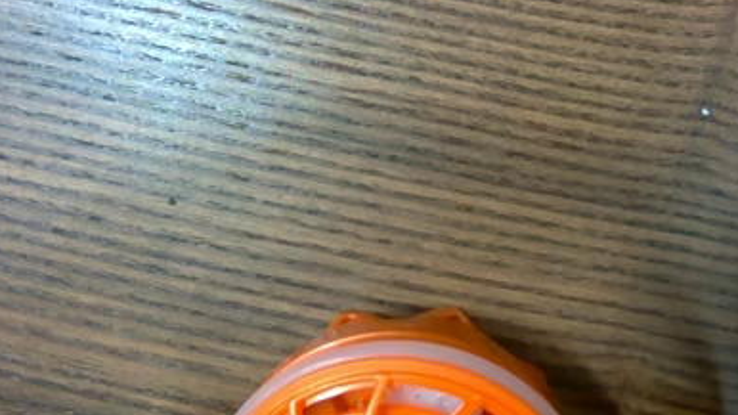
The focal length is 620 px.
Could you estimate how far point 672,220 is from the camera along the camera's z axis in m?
0.091

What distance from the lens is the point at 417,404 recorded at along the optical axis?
0.250 feet

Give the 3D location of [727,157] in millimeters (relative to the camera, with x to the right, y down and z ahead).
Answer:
(54, -8, 89)

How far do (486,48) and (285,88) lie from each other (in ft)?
0.101

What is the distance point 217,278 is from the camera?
10.3 centimetres

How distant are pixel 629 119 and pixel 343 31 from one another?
4.5 centimetres

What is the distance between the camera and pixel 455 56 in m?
0.093

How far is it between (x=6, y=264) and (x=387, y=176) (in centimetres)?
6.4

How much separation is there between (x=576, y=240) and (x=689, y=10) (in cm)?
3.7

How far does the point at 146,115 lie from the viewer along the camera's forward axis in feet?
0.332

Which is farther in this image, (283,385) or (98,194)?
(98,194)

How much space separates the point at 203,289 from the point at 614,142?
0.069m

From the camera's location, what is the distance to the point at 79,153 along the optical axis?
10.4 cm

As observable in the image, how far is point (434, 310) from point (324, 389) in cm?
2.7

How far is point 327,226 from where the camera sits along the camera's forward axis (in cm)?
9.9

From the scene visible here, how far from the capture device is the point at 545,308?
0.095 metres

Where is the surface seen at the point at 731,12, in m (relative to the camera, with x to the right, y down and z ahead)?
(0.053, -0.029, 0.087)

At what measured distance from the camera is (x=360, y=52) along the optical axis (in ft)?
0.313

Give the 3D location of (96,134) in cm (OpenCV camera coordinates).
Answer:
(-4.2, -1.1, 10.3)
